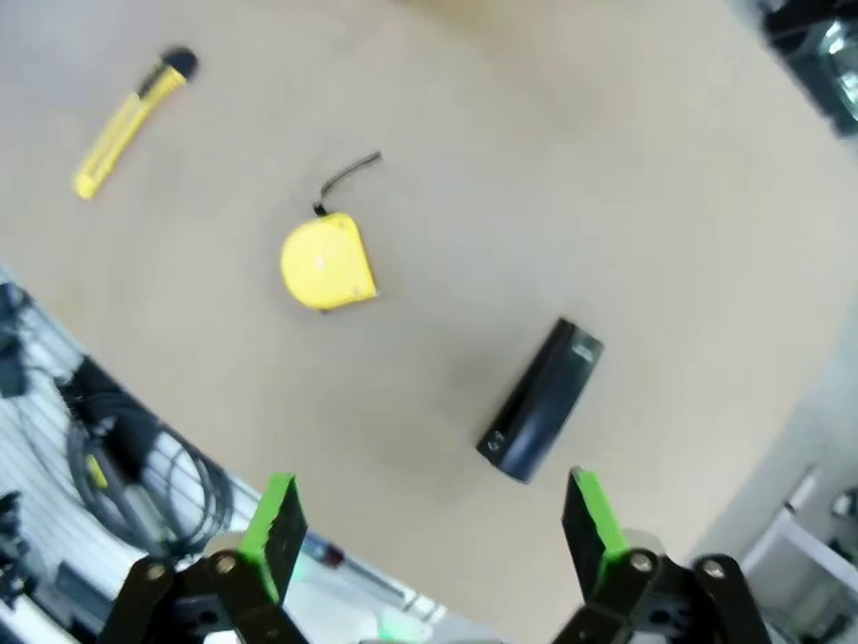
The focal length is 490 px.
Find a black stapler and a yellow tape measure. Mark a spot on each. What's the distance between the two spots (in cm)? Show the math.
Black stapler: pixel (539, 397), depth: about 32.2 cm
Yellow tape measure: pixel (325, 262), depth: about 31.9 cm
Difference in the image plane: about 17.1 cm
Depth difference = 32.2 - 31.9 = 0.3 cm
Total distance = sqrt(difference in the image plane^2 + depth difference^2) = sqrt(17.1^2 + 0.3^2) = 17.1 cm
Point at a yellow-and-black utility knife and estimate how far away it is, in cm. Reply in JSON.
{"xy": [129, 121], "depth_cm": 30.7}
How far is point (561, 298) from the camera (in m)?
0.351
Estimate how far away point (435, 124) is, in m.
0.328
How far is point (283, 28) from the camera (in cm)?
31.0
